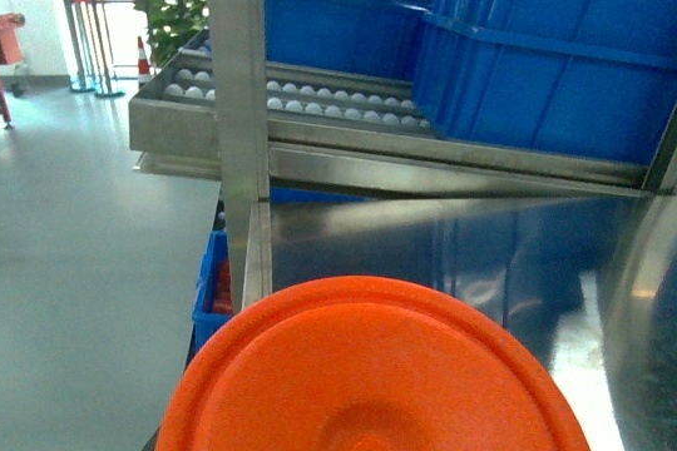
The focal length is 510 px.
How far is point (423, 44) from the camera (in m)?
0.992
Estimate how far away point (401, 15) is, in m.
1.093
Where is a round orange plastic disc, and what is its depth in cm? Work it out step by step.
Pixel: (360, 426)
Endpoints: (163, 424), (577, 424)
Apparent size = 577 − 163 = 414 px
True size ≈ 5.4 cm
Distance = focal length × true size / apparent size = 510 × 5.4 / 414 = 6.7 cm
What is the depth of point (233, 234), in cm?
72.5
